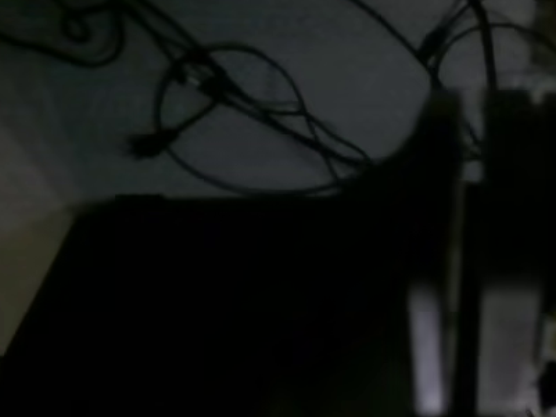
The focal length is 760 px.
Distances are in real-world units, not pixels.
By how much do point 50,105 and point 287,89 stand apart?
26.3cm

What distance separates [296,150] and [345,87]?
0.106 m

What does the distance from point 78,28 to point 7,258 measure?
0.418 m

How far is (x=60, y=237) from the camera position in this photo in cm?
105.6

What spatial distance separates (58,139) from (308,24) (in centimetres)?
33.9

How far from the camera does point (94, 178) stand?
3.146 ft

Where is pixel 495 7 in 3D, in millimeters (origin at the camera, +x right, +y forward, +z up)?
(195, 657, 183)

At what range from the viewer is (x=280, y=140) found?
2.758 ft

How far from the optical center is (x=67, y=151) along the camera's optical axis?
93.5 cm

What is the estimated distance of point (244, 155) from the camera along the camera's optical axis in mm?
871

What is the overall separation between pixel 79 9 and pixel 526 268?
0.755 m

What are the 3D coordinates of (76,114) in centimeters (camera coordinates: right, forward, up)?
(-20.4, 89.1, 10.2)

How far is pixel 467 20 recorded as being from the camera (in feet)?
2.213

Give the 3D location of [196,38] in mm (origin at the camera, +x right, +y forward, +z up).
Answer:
(-73, 776, 166)

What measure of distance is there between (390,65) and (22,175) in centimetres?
47.5

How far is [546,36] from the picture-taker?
664 mm

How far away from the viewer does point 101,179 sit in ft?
3.137

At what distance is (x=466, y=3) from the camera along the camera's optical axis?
66.4cm
